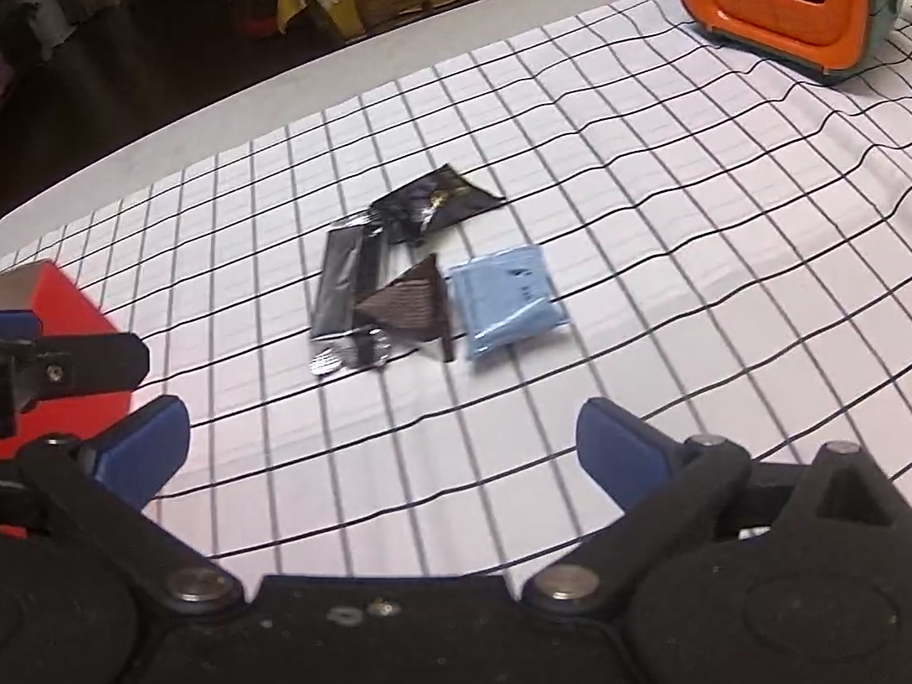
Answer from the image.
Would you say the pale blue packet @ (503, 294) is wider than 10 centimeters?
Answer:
no
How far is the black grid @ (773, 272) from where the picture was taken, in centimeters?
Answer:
It's 32.0 centimeters away.
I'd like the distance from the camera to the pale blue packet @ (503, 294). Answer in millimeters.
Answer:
It's roughly 352 millimeters from the lens.
